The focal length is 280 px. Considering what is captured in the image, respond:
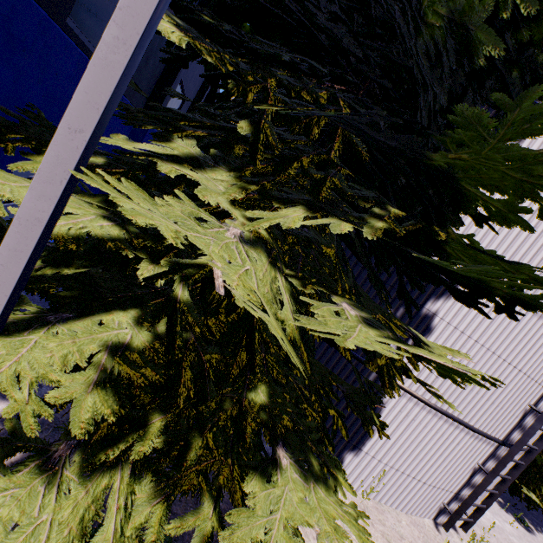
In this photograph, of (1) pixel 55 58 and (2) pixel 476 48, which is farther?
(1) pixel 55 58

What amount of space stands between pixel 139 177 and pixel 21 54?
9.17 ft

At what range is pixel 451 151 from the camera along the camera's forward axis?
7.93 feet

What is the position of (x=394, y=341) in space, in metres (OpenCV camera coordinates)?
(0.90, 0.51, 2.05)

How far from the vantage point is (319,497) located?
108 inches

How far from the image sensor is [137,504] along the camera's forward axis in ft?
9.36

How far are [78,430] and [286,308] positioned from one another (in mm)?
1743

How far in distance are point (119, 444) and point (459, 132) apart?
3.91 m

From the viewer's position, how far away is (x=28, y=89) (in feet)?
15.6

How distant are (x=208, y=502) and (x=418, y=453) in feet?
18.8

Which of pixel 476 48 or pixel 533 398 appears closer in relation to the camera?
pixel 476 48

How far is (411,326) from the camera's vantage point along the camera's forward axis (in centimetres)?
608

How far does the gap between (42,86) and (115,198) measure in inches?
234

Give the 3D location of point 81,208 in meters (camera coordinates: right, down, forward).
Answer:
(-1.93, -0.64, 2.80)

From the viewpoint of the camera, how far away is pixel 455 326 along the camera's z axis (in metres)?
6.06

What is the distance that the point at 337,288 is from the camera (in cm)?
294

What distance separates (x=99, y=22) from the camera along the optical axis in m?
5.75

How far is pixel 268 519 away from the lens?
2390 millimetres

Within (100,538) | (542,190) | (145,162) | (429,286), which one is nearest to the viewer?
(542,190)

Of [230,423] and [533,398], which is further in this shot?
[533,398]

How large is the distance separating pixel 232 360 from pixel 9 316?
227 centimetres

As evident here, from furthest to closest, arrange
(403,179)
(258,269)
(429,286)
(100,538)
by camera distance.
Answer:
(429,286) > (403,179) > (100,538) > (258,269)

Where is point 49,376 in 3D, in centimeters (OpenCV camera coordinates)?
(-171, 80, 214)
